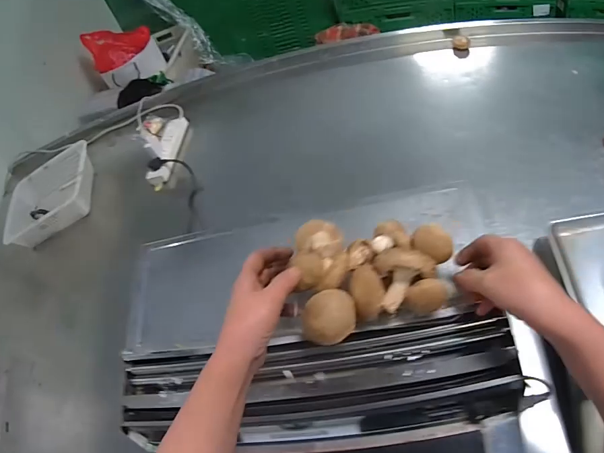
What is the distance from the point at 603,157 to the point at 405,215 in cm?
50.8

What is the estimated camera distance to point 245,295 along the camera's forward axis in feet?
1.244

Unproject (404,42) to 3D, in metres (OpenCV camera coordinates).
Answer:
(0.255, -0.493, 0.996)

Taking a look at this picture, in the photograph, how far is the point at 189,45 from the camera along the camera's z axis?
75.67 inches

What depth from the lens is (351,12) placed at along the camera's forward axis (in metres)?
1.952

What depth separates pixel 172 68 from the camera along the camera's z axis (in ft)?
5.819

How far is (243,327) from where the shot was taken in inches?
13.94

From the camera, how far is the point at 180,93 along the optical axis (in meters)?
1.102

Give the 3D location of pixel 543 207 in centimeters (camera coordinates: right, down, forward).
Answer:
(41.9, -4.0, 63.5)

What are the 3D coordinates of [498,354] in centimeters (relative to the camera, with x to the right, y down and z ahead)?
(20.1, 13.2, 37.9)

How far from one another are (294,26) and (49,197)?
1.561 meters

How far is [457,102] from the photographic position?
34.28 inches

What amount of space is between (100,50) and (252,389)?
168.9 centimetres

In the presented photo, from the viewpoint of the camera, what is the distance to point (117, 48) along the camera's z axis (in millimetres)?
1565

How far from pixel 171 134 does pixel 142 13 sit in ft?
4.587

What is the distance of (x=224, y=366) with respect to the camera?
1.114 feet

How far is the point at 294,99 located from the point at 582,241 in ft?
2.406

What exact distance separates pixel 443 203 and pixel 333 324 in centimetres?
22.4
